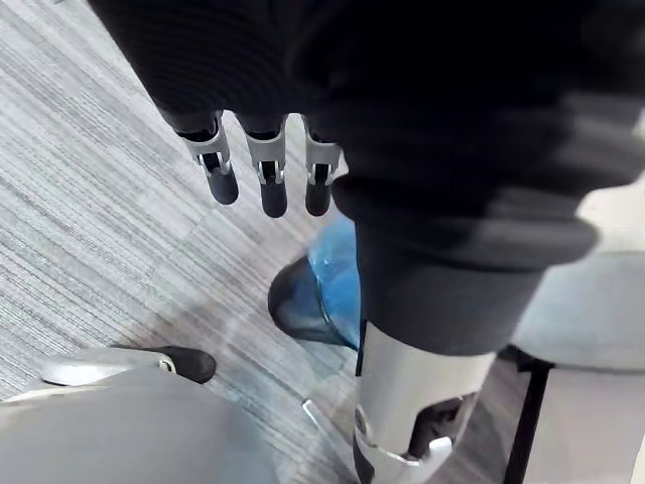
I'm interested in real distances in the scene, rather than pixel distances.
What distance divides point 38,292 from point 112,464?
466mm

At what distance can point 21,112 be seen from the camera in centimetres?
50.9

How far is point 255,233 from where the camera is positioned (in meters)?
0.66

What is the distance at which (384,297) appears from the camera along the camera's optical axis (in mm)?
70

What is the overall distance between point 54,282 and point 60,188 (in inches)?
6.30

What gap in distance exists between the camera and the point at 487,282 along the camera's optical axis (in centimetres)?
6.1

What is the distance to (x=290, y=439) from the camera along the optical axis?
0.62 metres

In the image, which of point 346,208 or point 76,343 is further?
point 76,343

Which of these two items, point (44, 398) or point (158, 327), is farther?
point (158, 327)

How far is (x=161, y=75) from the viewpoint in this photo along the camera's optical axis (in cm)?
7.0

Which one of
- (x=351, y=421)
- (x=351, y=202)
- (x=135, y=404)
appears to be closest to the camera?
(x=351, y=202)

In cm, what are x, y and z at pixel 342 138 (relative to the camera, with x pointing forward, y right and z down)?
(6.0, 0.2, -2.2)

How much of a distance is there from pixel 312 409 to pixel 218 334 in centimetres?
25.9

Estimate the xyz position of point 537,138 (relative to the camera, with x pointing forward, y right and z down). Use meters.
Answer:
(0.039, 0.026, -0.014)

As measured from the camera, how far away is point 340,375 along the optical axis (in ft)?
2.29

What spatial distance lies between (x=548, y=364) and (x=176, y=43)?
1.26 metres

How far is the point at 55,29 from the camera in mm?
552

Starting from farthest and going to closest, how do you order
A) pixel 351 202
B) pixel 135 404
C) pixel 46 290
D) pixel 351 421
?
pixel 351 421, pixel 46 290, pixel 135 404, pixel 351 202

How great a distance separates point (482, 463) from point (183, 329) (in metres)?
0.83

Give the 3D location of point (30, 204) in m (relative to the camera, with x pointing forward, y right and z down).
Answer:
(0.496, -0.486, -0.075)

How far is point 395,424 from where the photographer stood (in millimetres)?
90

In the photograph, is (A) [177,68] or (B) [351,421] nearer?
(A) [177,68]

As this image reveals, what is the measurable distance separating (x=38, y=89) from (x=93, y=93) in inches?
3.11
